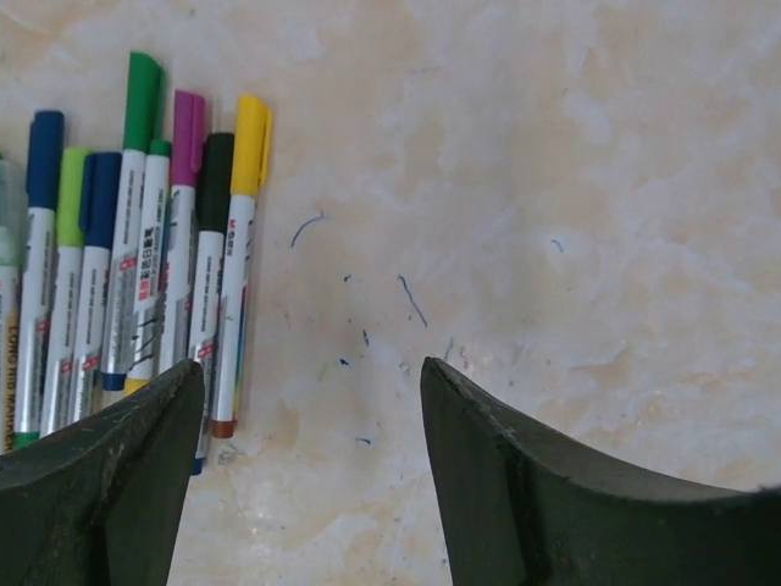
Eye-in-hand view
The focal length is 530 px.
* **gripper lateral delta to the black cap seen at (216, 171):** Left: 4 cm.
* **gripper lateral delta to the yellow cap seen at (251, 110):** Left: 3 cm.
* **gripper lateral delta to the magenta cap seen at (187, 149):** Left: 5 cm.
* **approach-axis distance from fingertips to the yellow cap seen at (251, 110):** 12 cm.
